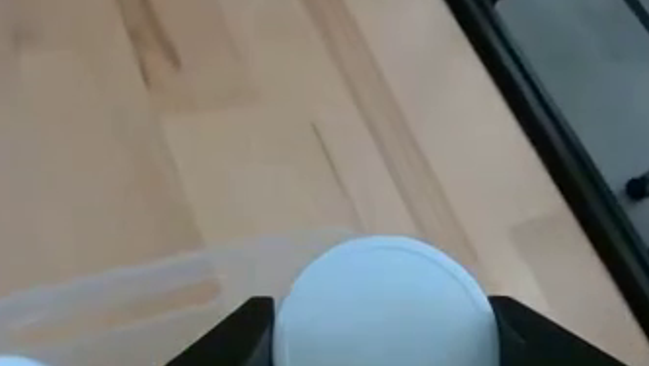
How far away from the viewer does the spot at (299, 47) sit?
About 322 millimetres from the camera.
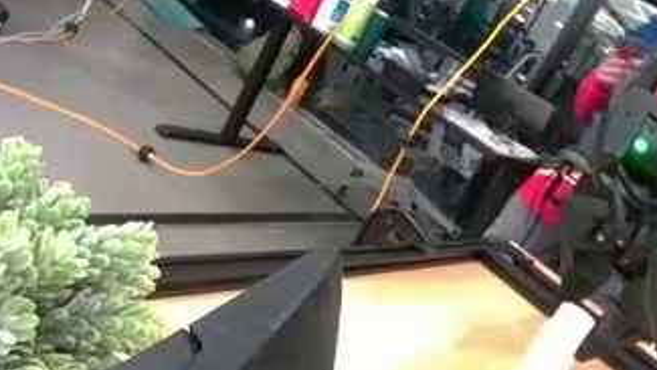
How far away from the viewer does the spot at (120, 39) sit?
About 4255 millimetres from the camera.
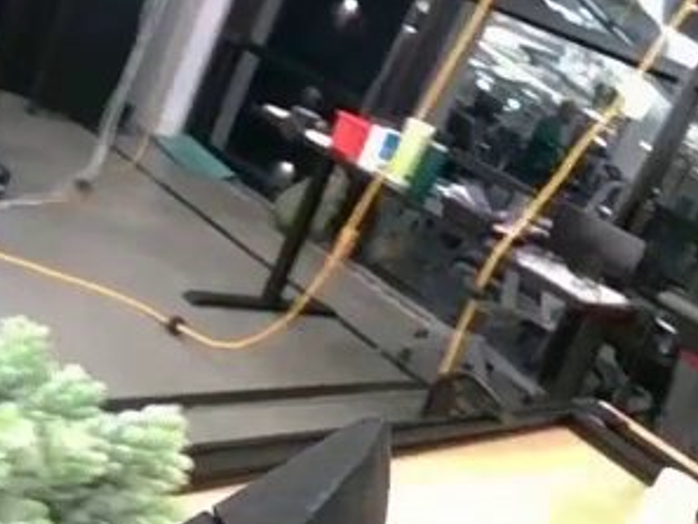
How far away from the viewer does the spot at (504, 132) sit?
About 4134 millimetres from the camera.
